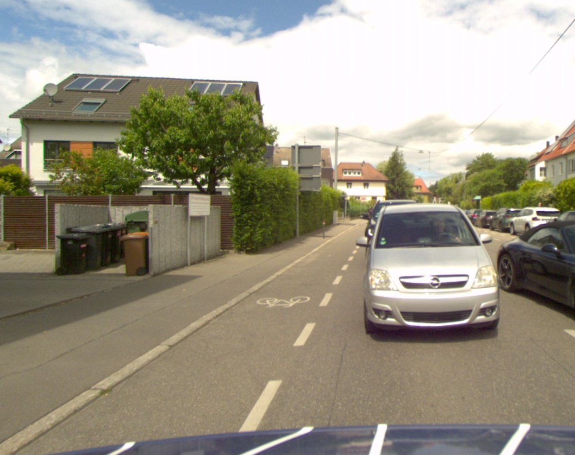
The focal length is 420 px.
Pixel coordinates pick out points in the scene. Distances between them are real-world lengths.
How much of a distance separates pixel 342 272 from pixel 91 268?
19.6 feet

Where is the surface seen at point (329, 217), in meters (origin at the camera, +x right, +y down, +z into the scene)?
(3.65, -0.82, 33.97)

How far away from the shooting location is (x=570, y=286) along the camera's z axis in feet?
15.8

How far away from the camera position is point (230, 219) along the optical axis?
14891mm

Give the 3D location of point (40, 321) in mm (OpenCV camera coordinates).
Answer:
(-3546, 1396, 7440)

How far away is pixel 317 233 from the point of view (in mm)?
25878

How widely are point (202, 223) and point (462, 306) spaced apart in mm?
9606

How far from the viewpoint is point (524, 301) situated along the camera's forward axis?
664 centimetres

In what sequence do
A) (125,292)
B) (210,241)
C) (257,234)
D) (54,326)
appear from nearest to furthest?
(54,326), (125,292), (210,241), (257,234)

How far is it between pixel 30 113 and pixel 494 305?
1161 inches

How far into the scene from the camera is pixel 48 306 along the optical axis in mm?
8399

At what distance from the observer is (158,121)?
49.7ft

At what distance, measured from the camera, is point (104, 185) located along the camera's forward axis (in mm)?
21730

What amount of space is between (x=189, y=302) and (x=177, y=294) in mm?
927

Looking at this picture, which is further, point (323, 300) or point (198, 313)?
point (323, 300)

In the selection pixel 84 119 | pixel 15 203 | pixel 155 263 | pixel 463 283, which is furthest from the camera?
pixel 84 119

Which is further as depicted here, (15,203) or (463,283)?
(15,203)

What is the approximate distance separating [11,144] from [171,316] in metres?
59.8

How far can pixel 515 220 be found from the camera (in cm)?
2171

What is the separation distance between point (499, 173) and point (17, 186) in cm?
4726

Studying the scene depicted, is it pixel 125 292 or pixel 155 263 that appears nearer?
pixel 125 292

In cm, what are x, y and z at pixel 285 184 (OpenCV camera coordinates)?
(10, -167, 1683)

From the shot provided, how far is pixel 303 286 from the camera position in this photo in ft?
31.2
